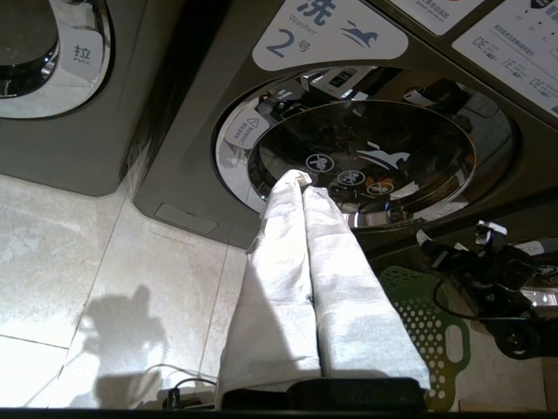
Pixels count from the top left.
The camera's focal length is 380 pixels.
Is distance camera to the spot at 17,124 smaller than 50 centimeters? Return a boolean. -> False
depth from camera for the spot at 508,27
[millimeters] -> Around 424 millimeters.
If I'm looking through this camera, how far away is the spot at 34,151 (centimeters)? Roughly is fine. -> Around 84 centimeters.
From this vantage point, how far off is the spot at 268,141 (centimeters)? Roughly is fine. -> Around 69 centimeters.
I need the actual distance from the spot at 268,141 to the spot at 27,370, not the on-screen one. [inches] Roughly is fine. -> Around 31 inches.
